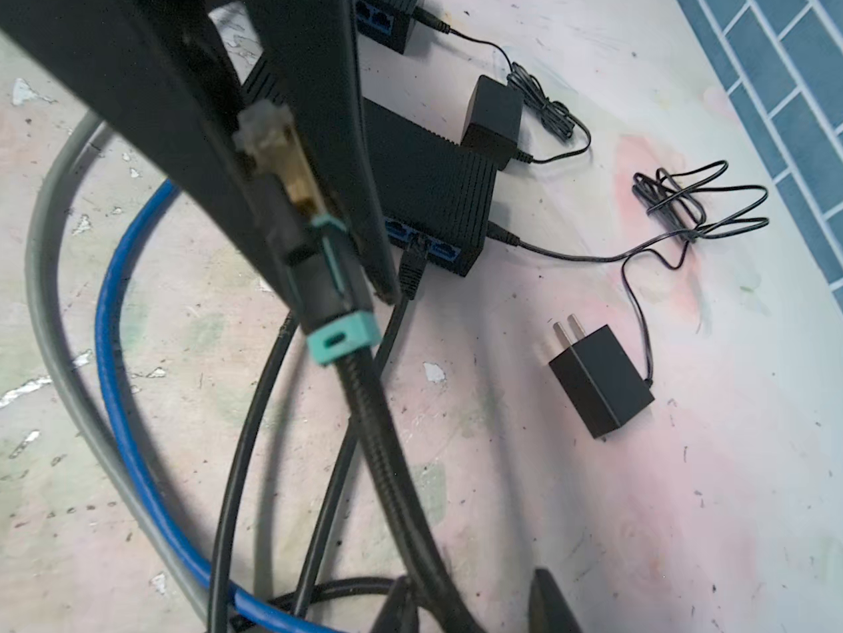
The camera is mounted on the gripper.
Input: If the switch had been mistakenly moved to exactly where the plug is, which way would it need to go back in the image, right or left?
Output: Right.
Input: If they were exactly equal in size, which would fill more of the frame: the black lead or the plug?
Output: The plug.
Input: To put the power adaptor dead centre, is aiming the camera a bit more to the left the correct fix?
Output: No.
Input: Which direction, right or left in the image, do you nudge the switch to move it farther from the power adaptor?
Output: Left.
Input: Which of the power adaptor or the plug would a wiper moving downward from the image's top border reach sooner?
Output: The plug.
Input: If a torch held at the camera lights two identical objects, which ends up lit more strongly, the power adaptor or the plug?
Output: The plug.
